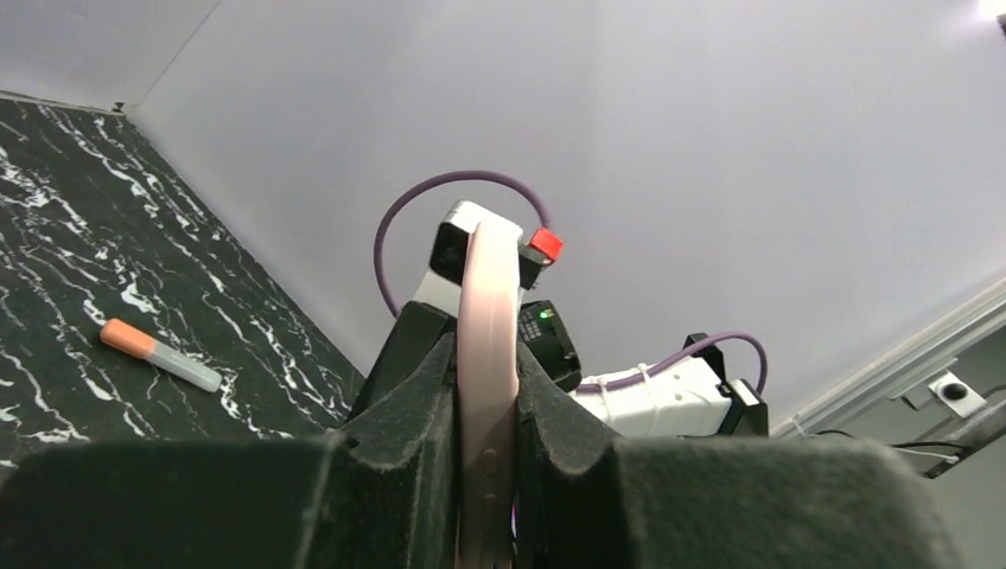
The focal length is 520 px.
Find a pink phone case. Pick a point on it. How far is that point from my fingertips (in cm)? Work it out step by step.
Where the fingertips would meet: pixel (485, 350), depth ≈ 14.9 cm
Pink phone case: pixel (489, 308), depth ≈ 10.9 cm
Forward = object depth - fingertip depth = 10.9 - 14.9 = -4.0 cm
Right of the fingertips ≈ 0.1 cm
Down from the fingertips ≈ -1.4 cm
Total distance = √(forward² + right² + down²) = √((-4.0)² + 0.1² + (-1.4)²) = 4.2 cm
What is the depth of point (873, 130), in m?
0.670
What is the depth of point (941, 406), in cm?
71.0
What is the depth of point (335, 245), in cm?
80.0
